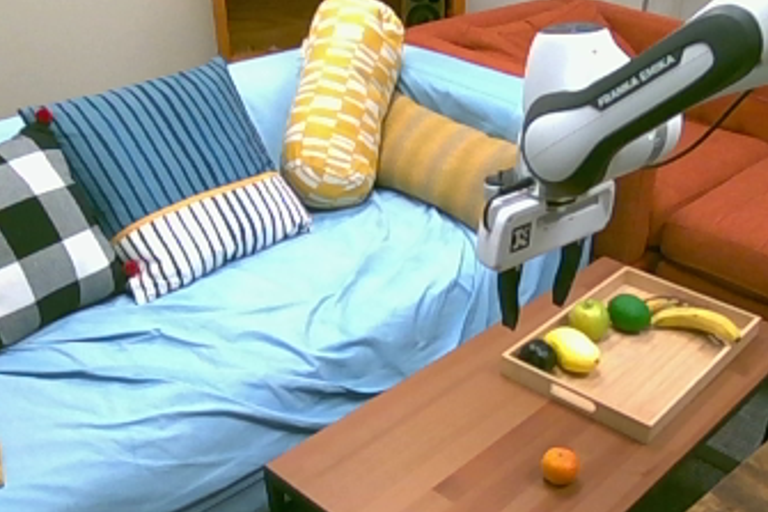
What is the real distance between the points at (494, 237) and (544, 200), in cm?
7.6
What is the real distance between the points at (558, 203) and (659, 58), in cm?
27.5
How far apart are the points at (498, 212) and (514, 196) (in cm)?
3.0
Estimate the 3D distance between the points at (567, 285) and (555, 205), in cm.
14.5
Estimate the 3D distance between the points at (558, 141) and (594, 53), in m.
0.135
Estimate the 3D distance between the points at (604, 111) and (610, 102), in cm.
1.1
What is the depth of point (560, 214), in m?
1.060
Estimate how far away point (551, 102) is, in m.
0.857
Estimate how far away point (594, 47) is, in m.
0.922
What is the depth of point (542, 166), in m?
0.873
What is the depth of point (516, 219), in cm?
100.6
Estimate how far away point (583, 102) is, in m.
0.829
